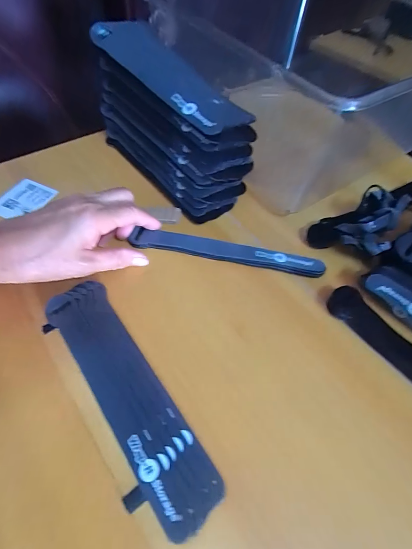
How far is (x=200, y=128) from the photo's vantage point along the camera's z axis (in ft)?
0.865

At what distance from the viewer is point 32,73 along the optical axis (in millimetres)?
440

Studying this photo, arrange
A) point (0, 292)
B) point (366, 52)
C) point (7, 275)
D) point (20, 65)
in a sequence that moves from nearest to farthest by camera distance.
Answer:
point (7, 275) < point (0, 292) < point (20, 65) < point (366, 52)

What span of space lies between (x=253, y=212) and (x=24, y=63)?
40.5 cm

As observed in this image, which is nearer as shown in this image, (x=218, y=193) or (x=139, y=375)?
(x=139, y=375)

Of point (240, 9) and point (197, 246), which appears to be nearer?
point (197, 246)

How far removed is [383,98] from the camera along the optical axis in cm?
43.0

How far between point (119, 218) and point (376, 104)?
42.0 cm

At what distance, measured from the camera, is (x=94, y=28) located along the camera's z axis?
31.7 cm

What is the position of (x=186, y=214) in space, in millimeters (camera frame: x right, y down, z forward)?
(-21, -66, 326)

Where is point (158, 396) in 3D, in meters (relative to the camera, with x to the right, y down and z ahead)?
(-0.036, 0.093, 0.224)

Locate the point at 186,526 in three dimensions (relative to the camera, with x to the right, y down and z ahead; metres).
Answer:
(-0.012, 0.156, 0.183)

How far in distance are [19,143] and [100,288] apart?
35.3 cm

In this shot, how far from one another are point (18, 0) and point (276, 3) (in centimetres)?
39.0

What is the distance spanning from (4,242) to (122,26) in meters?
0.283

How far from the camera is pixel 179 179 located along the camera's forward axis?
1.054 ft

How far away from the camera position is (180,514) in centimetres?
18.6

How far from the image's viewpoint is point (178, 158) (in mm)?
307

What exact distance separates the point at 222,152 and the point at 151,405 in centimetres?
22.3

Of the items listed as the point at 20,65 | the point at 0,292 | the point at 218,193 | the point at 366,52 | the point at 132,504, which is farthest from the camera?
the point at 366,52

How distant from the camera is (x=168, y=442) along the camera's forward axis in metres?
0.207

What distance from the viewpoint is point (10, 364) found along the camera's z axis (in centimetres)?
23.6

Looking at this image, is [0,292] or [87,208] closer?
[87,208]
